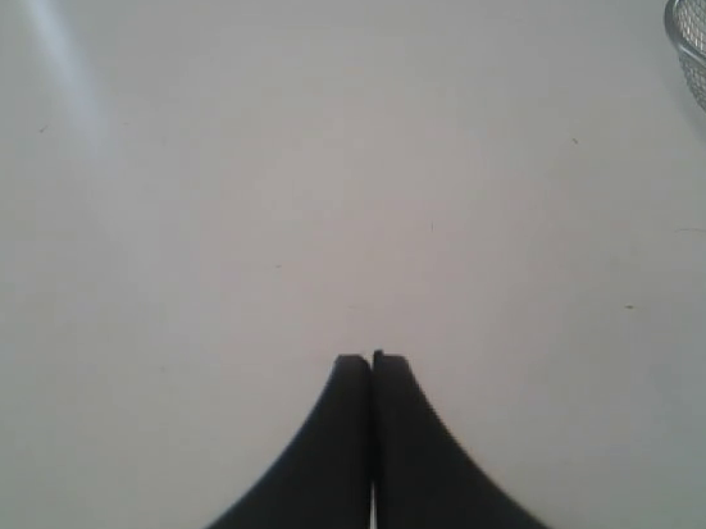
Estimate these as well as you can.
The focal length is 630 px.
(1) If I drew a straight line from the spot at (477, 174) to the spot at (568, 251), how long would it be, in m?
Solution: approx. 0.08 m
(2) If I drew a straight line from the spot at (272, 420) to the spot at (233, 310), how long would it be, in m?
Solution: approx. 0.06 m
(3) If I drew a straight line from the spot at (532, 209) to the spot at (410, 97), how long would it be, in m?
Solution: approx. 0.14 m
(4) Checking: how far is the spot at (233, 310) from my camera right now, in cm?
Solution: approx. 30 cm
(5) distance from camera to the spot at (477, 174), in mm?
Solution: approx. 367 mm
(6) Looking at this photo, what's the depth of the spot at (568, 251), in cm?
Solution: approx. 32 cm
